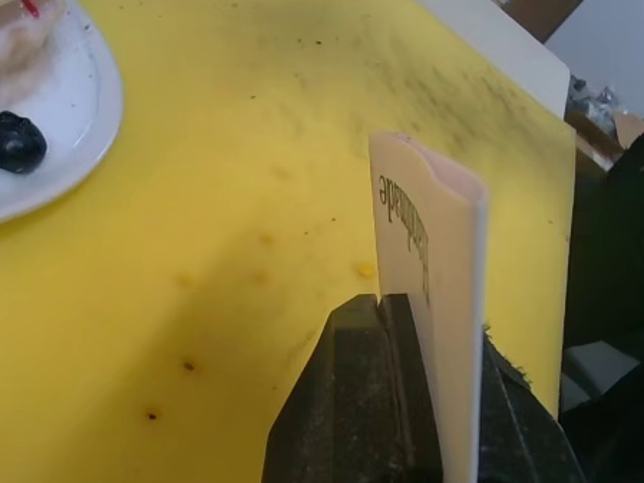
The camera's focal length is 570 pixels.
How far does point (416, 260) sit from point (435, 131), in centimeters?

~22 cm.

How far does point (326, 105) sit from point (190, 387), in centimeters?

~15 cm.

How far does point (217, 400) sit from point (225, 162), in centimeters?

~8 cm.

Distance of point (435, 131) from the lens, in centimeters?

~28 cm.

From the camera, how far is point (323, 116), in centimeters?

~23 cm.

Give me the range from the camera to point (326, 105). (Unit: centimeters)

~24 cm.

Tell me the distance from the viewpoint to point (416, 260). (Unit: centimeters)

~7 cm.

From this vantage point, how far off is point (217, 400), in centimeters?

~13 cm.

